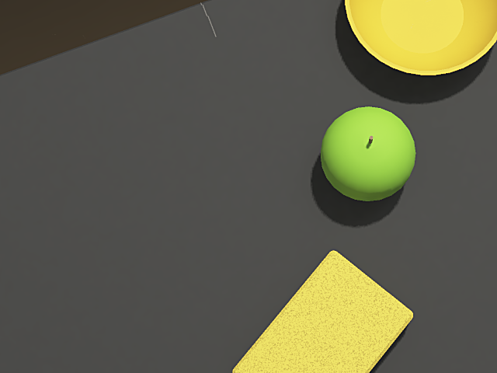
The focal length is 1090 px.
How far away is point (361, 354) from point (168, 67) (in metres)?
0.26

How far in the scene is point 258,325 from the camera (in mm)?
758

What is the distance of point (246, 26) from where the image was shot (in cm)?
81.2

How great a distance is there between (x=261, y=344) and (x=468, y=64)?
242 millimetres

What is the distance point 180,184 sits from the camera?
2.576 ft

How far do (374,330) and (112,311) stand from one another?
184 mm

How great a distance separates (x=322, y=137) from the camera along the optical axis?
0.79m

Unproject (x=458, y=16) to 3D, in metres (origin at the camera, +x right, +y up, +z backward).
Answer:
(0.155, 0.125, -0.802)

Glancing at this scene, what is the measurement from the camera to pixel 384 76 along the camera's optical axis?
79.8 centimetres

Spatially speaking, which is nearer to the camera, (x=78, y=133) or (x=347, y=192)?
(x=347, y=192)

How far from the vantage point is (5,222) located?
2.575 feet

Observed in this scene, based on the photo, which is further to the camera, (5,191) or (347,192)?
(5,191)

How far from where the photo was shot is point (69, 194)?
2.584 feet

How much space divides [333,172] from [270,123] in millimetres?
79

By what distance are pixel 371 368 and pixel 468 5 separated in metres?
0.28

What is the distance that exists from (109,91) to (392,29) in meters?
0.21

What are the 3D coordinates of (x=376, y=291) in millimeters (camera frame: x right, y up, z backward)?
(86, -71, -734)

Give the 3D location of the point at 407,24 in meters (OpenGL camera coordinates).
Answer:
(0.117, 0.119, -0.802)

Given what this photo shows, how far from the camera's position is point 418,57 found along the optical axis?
31.23 inches

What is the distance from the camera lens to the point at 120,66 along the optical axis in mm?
810
